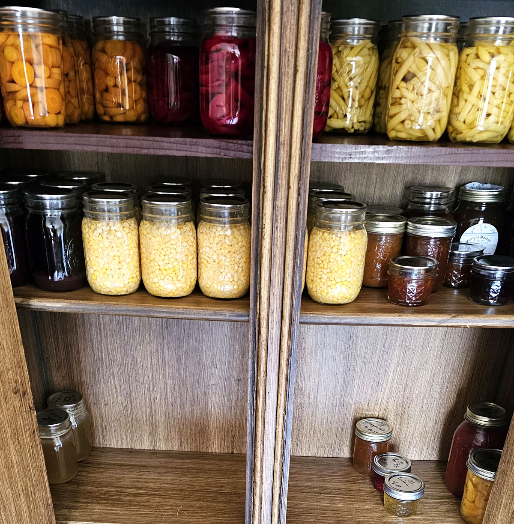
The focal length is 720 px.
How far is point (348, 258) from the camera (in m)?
1.076
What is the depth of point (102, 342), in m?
1.343
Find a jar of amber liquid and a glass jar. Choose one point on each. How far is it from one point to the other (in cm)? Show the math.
Jar of amber liquid: at (382, 247), depth: about 115.9 cm
Glass jar: at (422, 78), depth: about 101.3 cm
Difference across the image: about 23.6 cm
Depth difference = 115.9 - 101.3 = 14.6 cm
Straight-line distance = sqrt(difference across the image^2 + depth difference^2) = sqrt(23.6^2 + 14.6^2) = 27.8 cm
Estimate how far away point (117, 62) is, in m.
1.087
